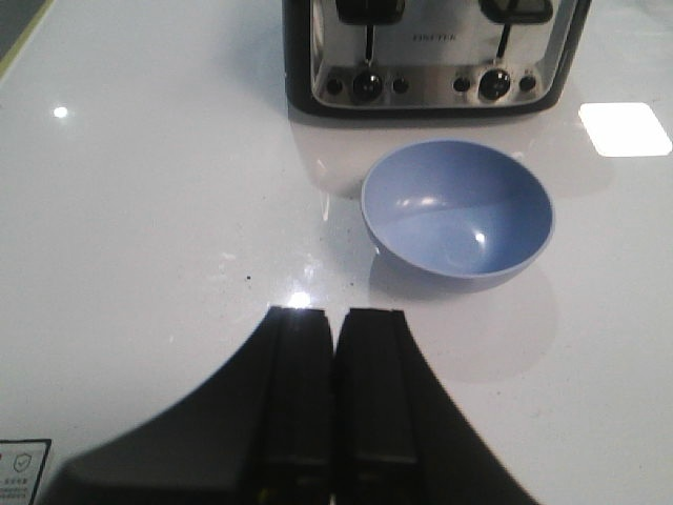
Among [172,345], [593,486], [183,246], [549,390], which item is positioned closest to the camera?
[593,486]

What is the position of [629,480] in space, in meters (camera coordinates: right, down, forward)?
(0.168, 0.145, 0.299)

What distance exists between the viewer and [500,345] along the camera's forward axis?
35.4 cm

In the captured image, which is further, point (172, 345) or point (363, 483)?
point (172, 345)

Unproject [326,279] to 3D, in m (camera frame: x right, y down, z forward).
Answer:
(-0.008, 0.038, 0.390)

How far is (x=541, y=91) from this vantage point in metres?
0.47

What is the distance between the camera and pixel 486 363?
1.135ft

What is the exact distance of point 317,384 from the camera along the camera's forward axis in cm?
8.8

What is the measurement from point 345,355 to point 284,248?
12.32 inches

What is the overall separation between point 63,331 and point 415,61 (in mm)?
353

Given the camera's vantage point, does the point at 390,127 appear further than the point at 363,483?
Yes

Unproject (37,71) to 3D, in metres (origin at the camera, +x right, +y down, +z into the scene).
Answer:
(-0.328, -0.173, 0.568)

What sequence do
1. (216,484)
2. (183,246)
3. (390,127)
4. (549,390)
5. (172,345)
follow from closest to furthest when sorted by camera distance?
1. (216,484)
2. (549,390)
3. (172,345)
4. (183,246)
5. (390,127)

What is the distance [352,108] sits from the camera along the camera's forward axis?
0.48m

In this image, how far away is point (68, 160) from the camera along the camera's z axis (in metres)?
0.48

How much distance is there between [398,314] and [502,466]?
0.05 m

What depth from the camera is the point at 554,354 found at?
351 millimetres

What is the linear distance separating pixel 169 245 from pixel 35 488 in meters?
0.18

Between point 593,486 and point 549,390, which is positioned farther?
point 549,390

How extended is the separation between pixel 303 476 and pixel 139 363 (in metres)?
0.31

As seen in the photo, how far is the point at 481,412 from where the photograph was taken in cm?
32.5

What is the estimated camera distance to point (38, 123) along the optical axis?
0.51m

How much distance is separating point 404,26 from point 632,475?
0.36 meters
